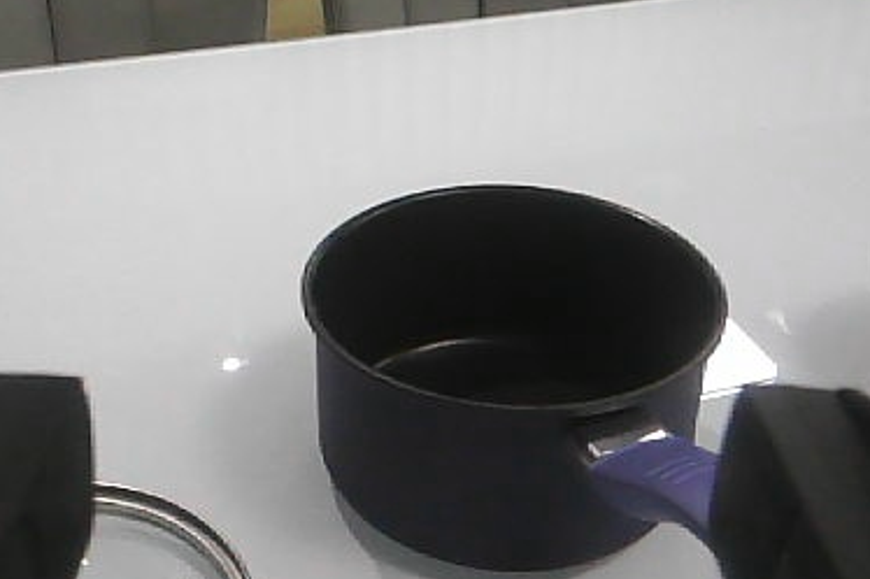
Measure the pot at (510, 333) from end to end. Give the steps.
Actual size ≈ 14.4 cm
Edge pixels: (317, 377), (701, 377)
Size in pixels = 701 - 317 = 384 px
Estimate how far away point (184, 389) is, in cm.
53.7
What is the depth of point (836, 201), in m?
0.704
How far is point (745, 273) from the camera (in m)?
0.624
